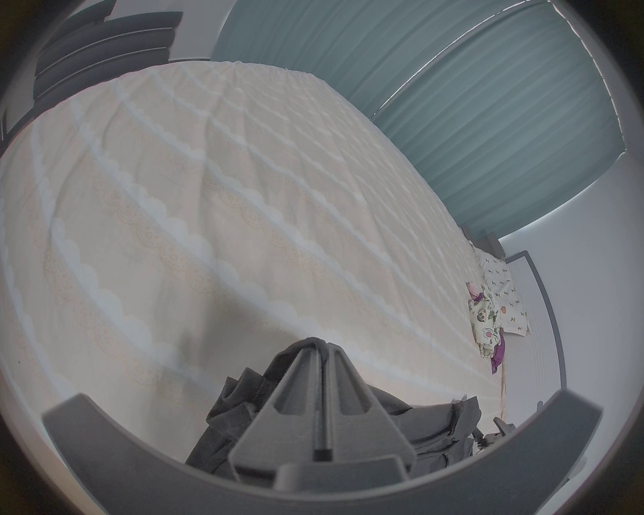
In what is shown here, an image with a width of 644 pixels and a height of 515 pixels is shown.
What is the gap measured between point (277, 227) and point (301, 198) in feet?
0.20

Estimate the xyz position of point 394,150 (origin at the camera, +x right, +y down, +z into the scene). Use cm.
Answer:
(39.2, -57.0, 79.2)

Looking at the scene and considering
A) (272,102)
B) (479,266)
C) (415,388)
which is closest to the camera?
(415,388)

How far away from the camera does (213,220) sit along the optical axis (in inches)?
5.42

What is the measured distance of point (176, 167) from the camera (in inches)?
5.18

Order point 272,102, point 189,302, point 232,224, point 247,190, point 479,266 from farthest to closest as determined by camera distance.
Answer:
point 479,266 → point 272,102 → point 247,190 → point 232,224 → point 189,302

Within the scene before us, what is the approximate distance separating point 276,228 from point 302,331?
0.341ft

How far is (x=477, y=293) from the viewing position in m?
0.57

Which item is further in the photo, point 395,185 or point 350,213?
point 395,185

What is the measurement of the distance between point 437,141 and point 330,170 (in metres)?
1.34

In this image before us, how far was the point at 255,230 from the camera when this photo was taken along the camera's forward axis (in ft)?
0.52

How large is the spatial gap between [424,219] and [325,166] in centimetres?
40.8

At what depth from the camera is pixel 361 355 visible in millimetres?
173

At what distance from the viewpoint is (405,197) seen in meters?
0.48

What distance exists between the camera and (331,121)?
421mm

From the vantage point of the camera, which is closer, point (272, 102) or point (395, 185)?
point (272, 102)

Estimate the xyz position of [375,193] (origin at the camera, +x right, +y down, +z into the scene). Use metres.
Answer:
(0.118, -0.139, 0.355)

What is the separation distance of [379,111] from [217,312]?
1502mm

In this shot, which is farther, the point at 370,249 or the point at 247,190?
the point at 370,249

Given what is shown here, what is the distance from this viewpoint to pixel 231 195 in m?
0.16

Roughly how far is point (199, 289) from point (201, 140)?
0.587ft

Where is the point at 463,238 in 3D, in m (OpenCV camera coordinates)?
(1.012, -0.141, 1.020)

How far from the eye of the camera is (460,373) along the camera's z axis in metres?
0.30
